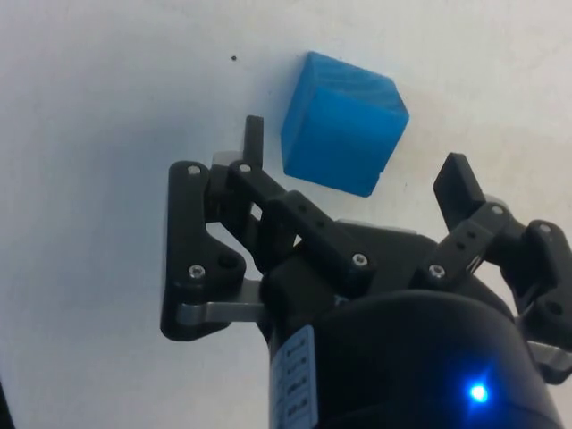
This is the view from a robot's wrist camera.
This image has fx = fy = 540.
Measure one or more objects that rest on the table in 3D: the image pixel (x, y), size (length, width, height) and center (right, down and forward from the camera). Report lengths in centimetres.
blue wooden cube: [343, 124], [4.8, 4.8, 5.7], [2.6, -5.0, 28.3] cm

